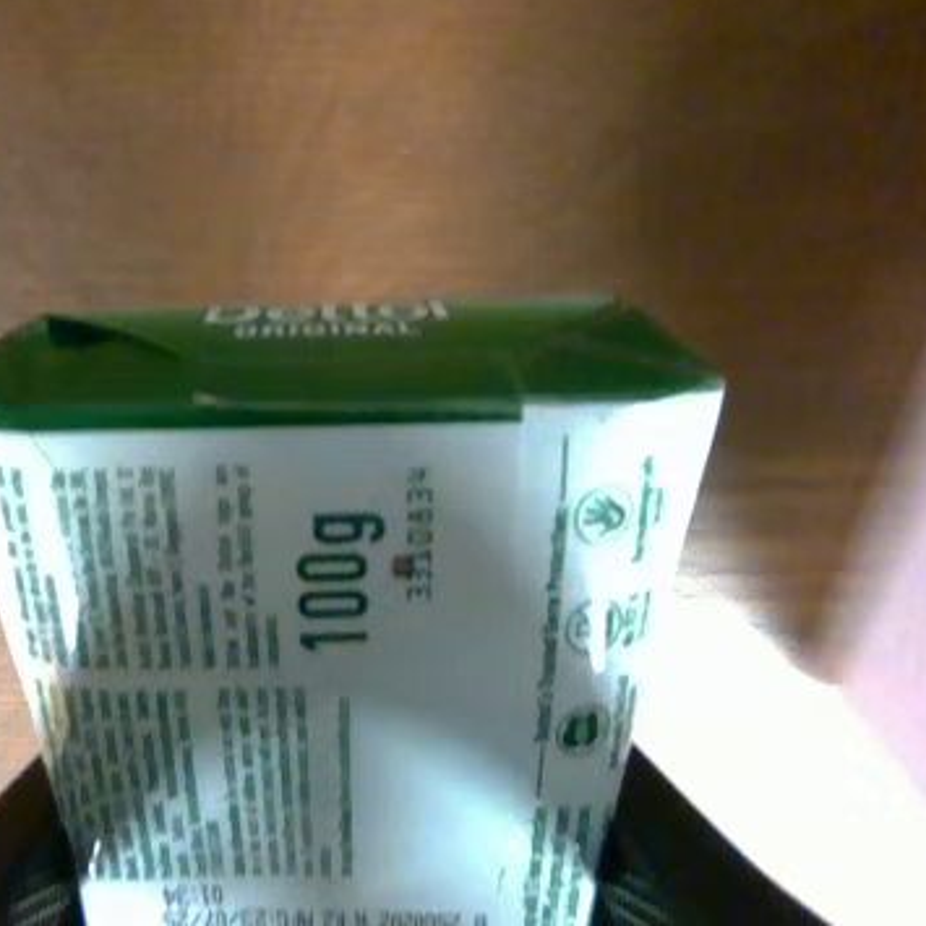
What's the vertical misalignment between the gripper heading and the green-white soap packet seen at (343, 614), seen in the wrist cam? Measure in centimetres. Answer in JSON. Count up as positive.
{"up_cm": 3.4}
